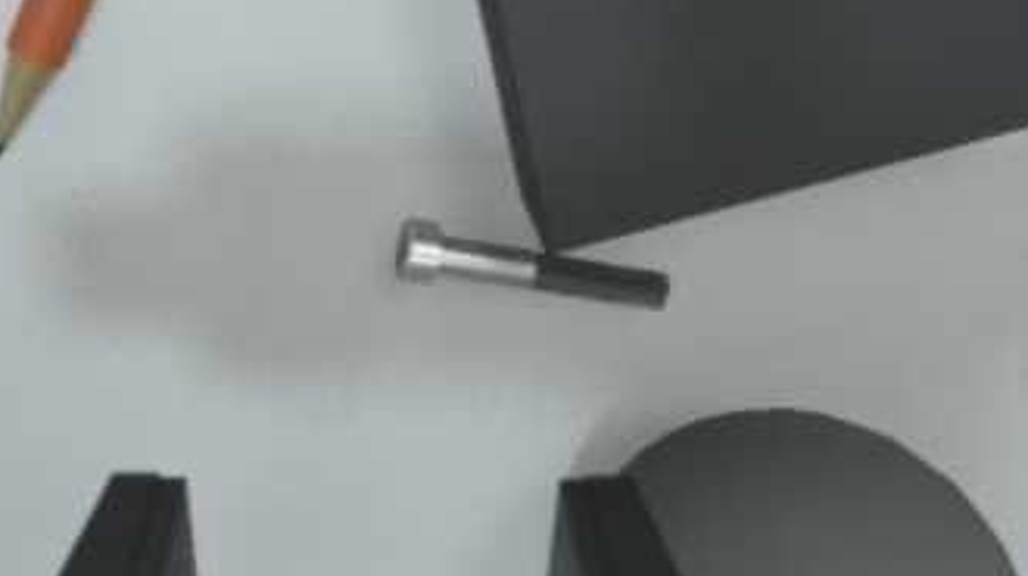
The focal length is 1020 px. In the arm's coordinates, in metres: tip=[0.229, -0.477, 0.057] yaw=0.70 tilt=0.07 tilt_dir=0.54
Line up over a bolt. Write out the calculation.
Bolt: pixel (521, 269)
Spot straight below the gripper: (349, 244)
Gap right in the image ≈ 0.024 m
Gap up in the image ≈ -0.001 m
Image right, in the arm's axes = (cos(yaw), sin(yaw)) = (cos(0.70), sin(0.70)) = (0.765, 0.644)
Image up, in the arm's axes = (-sin(yaw), cos(yaw)) = (-0.644, 0.765)
Move = gap right × image right + gap up × image up = 0.024 × (0.765, 0.644) + (-0.001) × (-0.644, 0.765) = (0.019, 0.015) m
New position = tip + move = (0.229, -0.477) + (0.019, 0.015) = (0.248, -0.462) m
Distance to move = √(0.019² + 0.015²) = 0.024 m
Lined up already (within 0.02 m)? 0.024 ≥ 0.02, so no
